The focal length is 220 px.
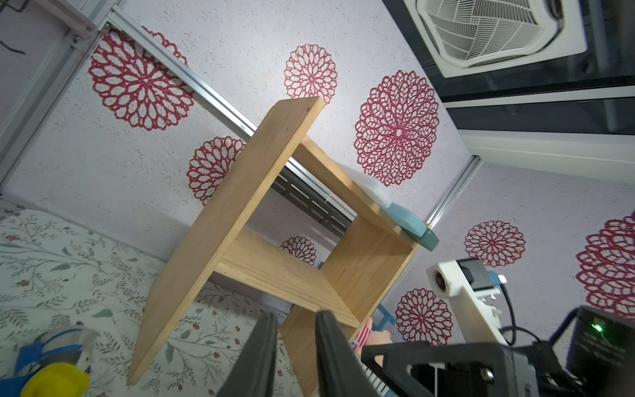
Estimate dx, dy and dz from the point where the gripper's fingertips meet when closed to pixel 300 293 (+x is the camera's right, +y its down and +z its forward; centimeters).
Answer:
(-0.4, 13.3, 35.7)

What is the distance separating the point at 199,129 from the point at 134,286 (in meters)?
0.38

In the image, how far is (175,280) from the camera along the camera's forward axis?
1.312ft

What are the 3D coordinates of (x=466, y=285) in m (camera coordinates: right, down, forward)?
(0.168, 0.085, 0.227)

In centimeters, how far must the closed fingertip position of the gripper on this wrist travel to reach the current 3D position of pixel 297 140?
26.2

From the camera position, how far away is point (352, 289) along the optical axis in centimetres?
57.5

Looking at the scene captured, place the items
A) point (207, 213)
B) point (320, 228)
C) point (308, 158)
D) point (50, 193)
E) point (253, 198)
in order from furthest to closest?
point (320, 228) > point (50, 193) > point (207, 213) > point (308, 158) > point (253, 198)

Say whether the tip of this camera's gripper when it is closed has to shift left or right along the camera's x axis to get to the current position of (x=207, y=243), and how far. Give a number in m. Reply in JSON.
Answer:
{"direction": "left", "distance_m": 0.157}

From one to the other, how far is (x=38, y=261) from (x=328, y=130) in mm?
713

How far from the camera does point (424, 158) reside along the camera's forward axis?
34.55 inches

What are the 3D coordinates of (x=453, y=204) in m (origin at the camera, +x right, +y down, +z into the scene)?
(0.658, 0.032, 0.962)

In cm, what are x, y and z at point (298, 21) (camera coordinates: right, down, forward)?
(-0.8, -44.8, 60.7)

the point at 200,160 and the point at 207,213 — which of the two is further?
the point at 200,160

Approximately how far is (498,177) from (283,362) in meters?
1.15

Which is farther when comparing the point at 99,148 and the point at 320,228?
the point at 320,228

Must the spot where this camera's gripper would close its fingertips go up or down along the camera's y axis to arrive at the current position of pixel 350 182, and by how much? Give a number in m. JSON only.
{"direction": "up", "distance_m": 0.074}

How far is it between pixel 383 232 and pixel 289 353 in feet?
1.82

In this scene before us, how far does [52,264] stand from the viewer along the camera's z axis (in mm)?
403

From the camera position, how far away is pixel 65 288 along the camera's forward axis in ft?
1.26

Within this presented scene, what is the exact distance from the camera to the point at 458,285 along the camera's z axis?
0.749 feet

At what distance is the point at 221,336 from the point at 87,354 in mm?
254

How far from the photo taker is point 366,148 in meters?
0.78

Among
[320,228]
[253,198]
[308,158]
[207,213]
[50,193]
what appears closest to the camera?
[253,198]

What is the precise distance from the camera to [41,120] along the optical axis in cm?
48.1

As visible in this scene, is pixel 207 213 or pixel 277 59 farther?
pixel 277 59

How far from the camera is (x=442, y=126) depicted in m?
0.86

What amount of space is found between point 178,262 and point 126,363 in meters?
0.16
